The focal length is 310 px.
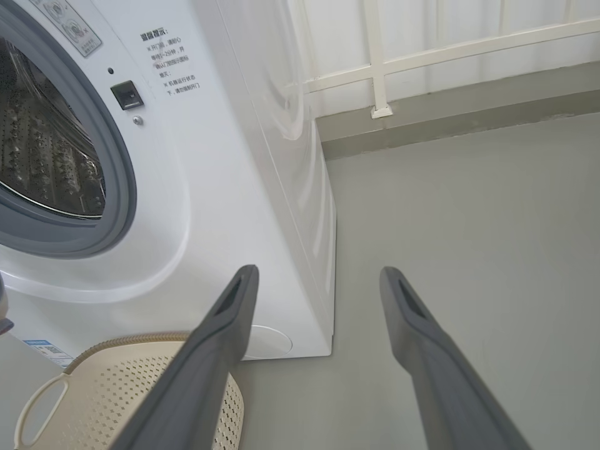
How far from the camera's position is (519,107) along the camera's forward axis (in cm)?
81.8

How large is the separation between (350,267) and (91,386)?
49.0cm

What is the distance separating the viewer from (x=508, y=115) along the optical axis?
83.5cm

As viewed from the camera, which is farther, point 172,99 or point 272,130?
point 272,130

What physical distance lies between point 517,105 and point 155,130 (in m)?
0.94

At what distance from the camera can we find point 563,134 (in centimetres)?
75.3

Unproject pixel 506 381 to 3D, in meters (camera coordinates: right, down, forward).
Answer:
(0.269, 0.204, 0.386)

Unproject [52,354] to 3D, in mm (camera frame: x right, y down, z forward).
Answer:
(-469, 246, 581)

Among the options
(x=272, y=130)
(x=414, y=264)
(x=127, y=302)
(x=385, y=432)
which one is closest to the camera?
(x=272, y=130)

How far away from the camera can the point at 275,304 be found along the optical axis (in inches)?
15.91

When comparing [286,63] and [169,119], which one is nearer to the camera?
[169,119]

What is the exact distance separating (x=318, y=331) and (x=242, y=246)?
0.600 ft

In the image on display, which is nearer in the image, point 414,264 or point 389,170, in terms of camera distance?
point 414,264

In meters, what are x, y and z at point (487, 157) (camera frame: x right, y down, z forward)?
(0.485, -0.175, 0.774)

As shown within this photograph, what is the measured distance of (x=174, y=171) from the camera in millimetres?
302

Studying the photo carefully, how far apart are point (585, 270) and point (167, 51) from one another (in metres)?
0.63

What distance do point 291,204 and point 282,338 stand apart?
0.21 meters

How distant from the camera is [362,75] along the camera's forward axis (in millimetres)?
902

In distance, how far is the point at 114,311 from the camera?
457 millimetres

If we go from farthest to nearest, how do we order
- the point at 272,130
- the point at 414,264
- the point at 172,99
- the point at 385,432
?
the point at 414,264 > the point at 385,432 > the point at 272,130 > the point at 172,99

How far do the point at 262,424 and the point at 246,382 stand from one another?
7.4 cm

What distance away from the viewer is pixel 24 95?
55.3 cm

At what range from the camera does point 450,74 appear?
96.3 cm
